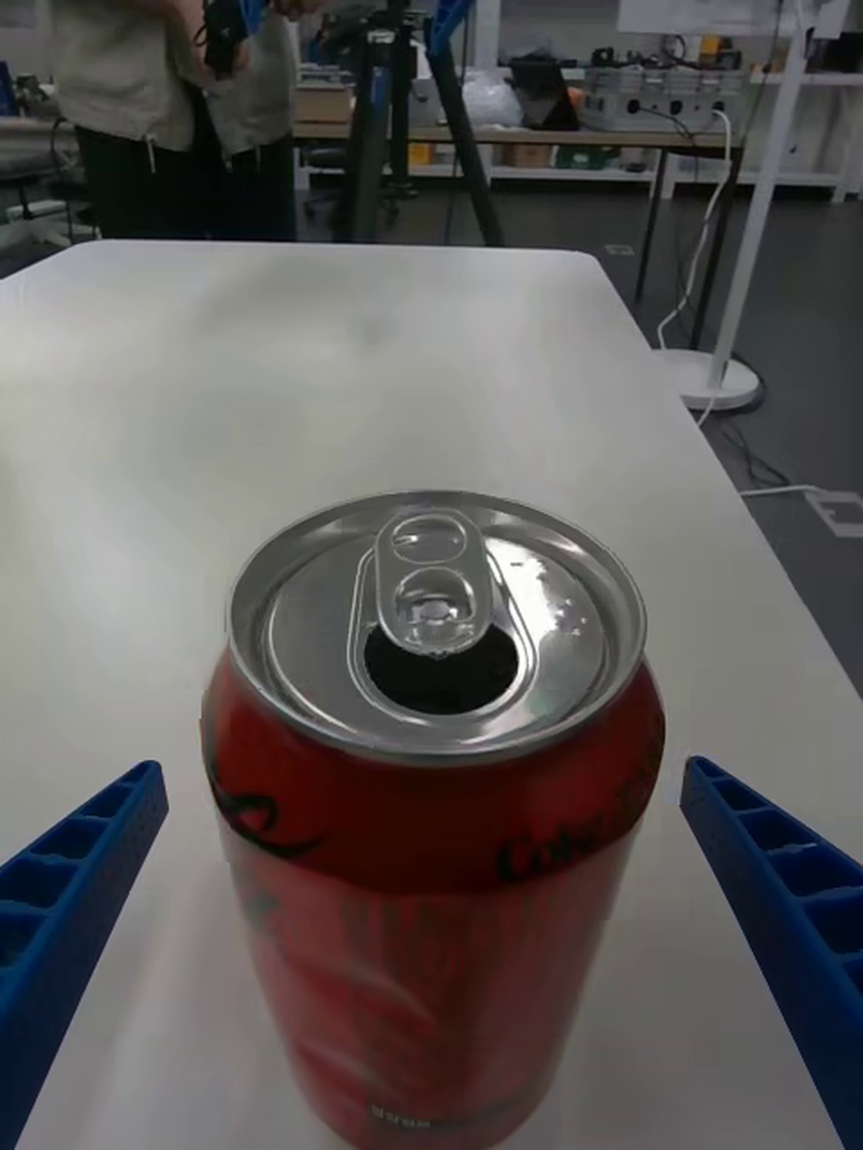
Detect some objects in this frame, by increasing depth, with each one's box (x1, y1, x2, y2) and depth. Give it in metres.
1. red soda can: [201, 491, 663, 1150]; 0.081 m
2. black tripod: [334, 0, 503, 246]; 1.210 m
3. white plastic bag: [462, 70, 523, 128]; 2.157 m
4. gray electronic equipment: [579, 65, 746, 135]; 2.190 m
5. white pole stand: [654, 22, 807, 411]; 2.272 m

